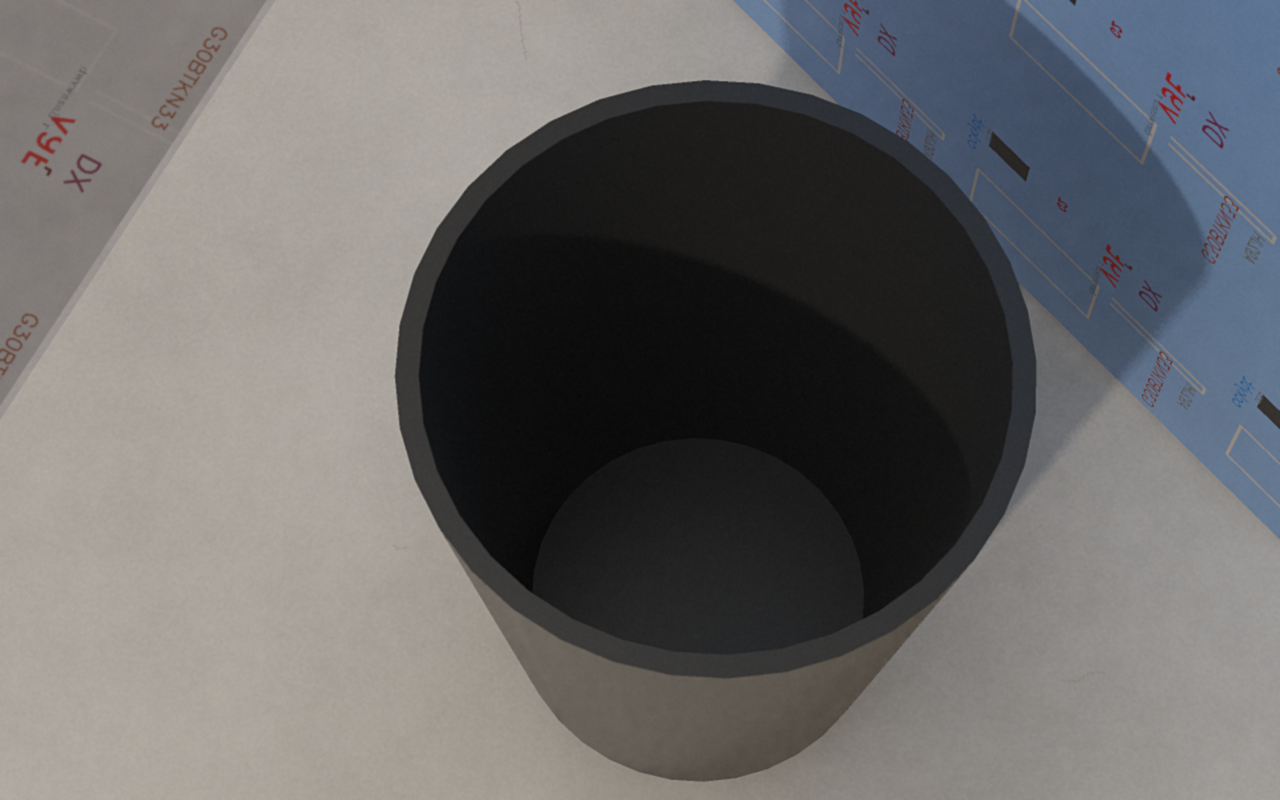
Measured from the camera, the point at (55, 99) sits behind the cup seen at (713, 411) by 1054 millimetres.
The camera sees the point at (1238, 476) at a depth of 505 millimetres.
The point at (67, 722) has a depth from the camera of 497 millimetres.
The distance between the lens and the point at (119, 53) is 1565 millimetres.
